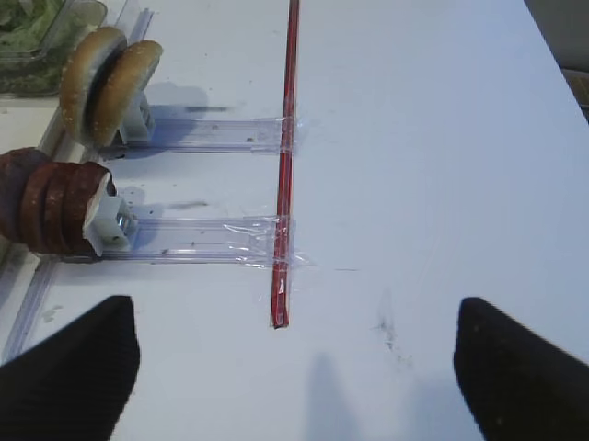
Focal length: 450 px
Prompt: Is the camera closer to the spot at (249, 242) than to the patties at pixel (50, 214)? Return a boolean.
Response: false

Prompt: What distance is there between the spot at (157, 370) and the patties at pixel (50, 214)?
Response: 11.8cm

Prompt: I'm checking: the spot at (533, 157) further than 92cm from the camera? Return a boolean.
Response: false

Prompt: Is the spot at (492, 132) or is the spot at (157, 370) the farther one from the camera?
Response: the spot at (492, 132)

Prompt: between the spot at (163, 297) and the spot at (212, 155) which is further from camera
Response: the spot at (212, 155)

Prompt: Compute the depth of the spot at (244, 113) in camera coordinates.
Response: 41.4cm

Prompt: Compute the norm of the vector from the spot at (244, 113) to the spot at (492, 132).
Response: 22.2cm

